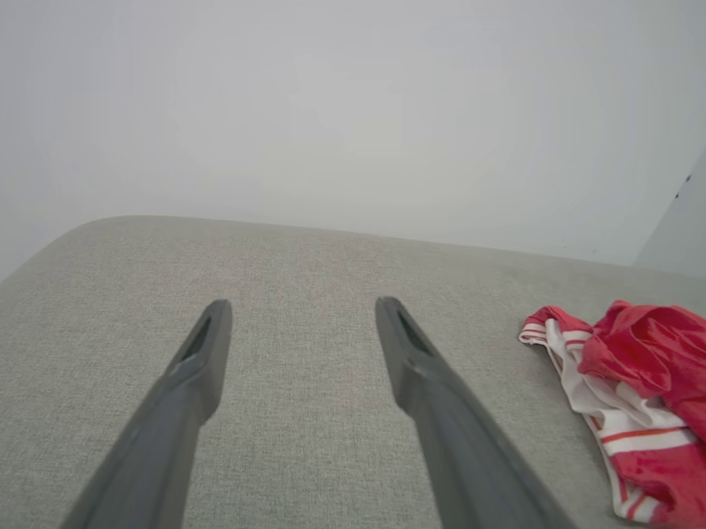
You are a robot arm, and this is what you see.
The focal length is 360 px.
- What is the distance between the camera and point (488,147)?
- 63.5 cm.
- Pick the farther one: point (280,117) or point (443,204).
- Point (443,204).
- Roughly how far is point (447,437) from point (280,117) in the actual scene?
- 56.3 cm.
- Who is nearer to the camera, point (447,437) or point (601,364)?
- Point (447,437).
